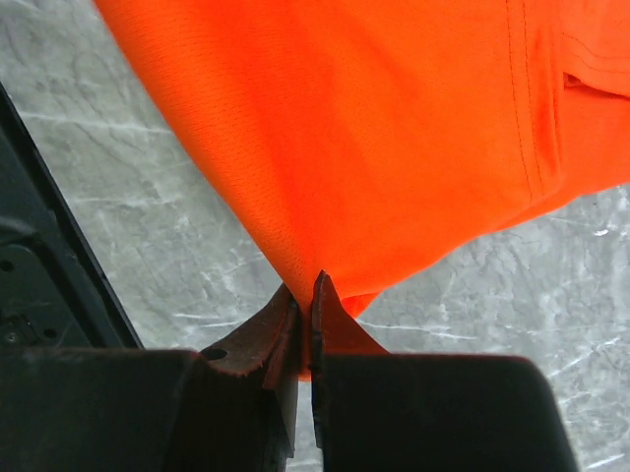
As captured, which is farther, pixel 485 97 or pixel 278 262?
pixel 485 97

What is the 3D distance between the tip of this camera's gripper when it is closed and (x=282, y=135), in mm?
66

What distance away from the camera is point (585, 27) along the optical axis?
0.174m

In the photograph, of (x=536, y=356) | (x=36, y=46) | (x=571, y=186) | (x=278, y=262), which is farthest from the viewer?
(x=536, y=356)

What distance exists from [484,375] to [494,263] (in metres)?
0.217

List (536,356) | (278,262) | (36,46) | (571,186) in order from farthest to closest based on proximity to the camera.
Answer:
(536,356) > (571,186) > (36,46) > (278,262)

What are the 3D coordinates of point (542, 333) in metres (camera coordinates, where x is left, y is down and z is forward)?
(-0.148, 0.067, 0.257)

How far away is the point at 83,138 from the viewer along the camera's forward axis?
174 mm

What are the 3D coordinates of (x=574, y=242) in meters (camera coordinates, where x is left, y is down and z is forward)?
(-0.153, 0.005, 0.233)

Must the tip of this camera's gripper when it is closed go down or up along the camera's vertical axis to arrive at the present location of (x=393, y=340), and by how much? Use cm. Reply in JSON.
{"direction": "down", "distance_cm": 4.8}

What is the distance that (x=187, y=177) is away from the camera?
0.614 feet

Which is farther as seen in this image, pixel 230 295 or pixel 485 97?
pixel 230 295

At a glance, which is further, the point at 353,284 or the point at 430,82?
the point at 353,284

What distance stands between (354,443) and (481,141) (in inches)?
7.21

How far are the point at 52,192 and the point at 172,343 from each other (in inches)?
3.97

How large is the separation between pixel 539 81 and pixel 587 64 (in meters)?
0.025

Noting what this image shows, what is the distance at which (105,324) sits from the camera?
0.686ft

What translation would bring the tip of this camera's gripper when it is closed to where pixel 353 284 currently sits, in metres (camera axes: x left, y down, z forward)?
(-0.021, 0.008, 0.051)

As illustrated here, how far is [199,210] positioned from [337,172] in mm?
72

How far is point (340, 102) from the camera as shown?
0.173 metres

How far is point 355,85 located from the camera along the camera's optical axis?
0.171 metres

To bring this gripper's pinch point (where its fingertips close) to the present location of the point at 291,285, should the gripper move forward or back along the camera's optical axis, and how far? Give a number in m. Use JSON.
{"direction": "back", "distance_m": 0.025}

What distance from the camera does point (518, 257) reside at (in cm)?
23.1

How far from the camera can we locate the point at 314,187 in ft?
0.589

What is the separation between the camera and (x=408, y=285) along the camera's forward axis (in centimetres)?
22.8

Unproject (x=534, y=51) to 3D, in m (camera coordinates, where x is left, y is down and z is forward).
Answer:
(-0.095, -0.082, 0.172)

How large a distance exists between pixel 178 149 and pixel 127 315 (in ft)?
0.318
